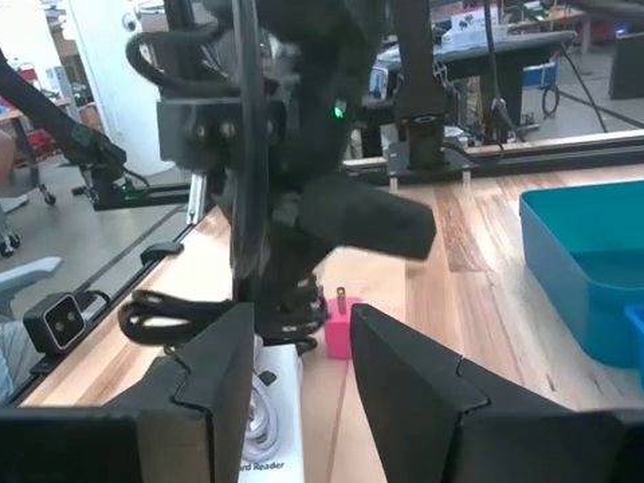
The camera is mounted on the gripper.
Looking at the image, is the blue basket at 604,230 situated on the gripper's left or right? -> Relative to the gripper, the blue basket at 604,230 is on the right.
Approach-axis distance from fingertips to the blue basket at 604,230, please. -> In the pointing direction, the distance still to close between the jaws and the blue basket at 604,230 is 0.304 metres.
